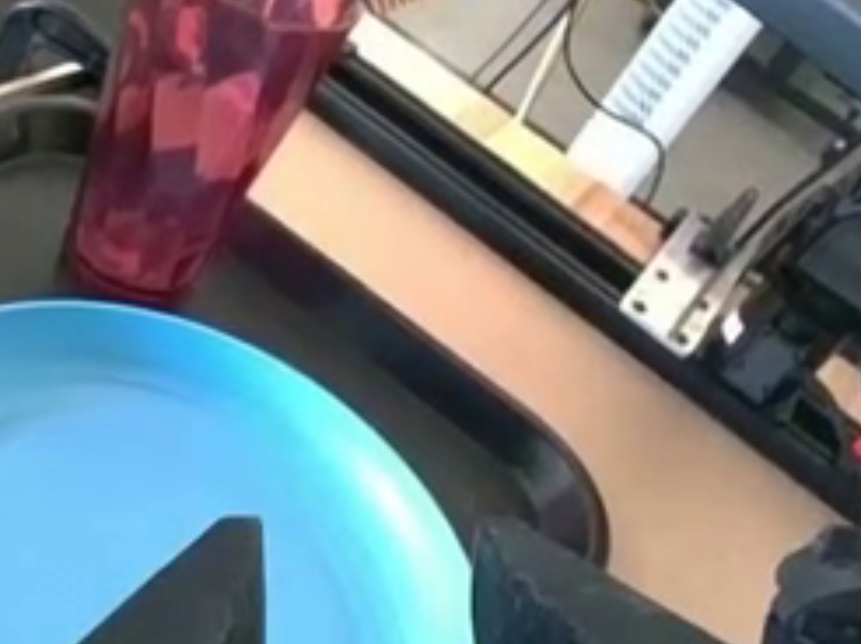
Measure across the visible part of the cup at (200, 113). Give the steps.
True size ≈ 7.4 cm
Opposite edges: (106, 82), (278, 139)
Size in pixels = √((278 - 106)² + (139 - 82)²) = 181 px
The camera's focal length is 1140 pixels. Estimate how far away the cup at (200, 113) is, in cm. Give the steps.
Distance = focal length · true size / size in pixels = 1140 · 7.4 / 181 = 46.6 cm
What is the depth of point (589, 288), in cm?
68.1
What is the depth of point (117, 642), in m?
0.077
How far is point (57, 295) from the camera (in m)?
0.502
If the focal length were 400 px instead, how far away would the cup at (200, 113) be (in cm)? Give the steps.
Distance = focal length · true size / size in pixels = 400 · 7.4 / 181 = 16.4 cm
